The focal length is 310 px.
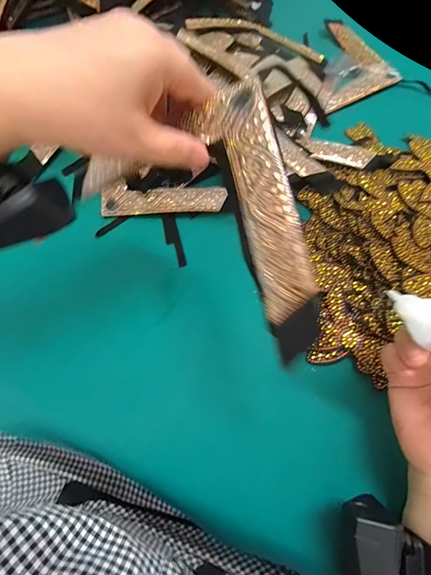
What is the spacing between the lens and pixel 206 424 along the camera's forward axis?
0.382 meters

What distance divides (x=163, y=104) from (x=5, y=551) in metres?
0.298

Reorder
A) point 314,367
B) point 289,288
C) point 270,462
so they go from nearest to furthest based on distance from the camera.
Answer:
point 289,288 < point 314,367 < point 270,462

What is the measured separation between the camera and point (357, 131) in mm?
412

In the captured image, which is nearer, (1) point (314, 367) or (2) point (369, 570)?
(2) point (369, 570)

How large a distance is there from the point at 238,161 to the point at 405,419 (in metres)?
0.220

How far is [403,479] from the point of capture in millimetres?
234

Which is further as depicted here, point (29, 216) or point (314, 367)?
point (314, 367)

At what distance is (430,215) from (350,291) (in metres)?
0.131

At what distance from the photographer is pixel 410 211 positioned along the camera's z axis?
342 millimetres

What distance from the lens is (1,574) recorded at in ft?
0.563

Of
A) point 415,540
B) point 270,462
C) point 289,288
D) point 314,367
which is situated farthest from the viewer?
point 270,462

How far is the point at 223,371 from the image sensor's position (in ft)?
1.246

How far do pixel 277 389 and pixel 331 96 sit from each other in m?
0.390

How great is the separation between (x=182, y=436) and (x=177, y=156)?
0.329 meters

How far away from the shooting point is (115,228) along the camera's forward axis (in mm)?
362

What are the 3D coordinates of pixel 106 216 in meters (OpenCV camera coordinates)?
(-0.130, -0.084, 0.368)

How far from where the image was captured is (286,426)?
325 mm

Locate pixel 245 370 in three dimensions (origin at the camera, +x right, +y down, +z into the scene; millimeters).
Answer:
(36, 98, 366)

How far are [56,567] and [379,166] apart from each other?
470 millimetres

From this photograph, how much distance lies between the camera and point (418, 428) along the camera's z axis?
220 millimetres

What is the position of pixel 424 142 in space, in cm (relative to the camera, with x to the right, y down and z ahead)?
(25.2, -17.4, 37.3)

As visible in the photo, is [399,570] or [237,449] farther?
[237,449]
